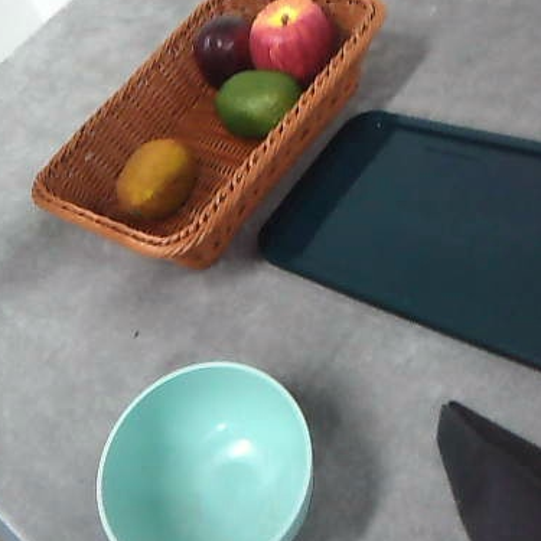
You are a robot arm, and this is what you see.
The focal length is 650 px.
Query: In image coordinates, is the green fruit @ (258, 100) located right or left of the plate @ (476, 243)?
Result: left
Query: right or left: where does the plate @ (476, 243) have to go to get to the basket @ (202, 232)?
Result: left
Query: On screen, relative to the basket @ (202, 232), is the green fruit @ (258, 100) up or down?
Result: up
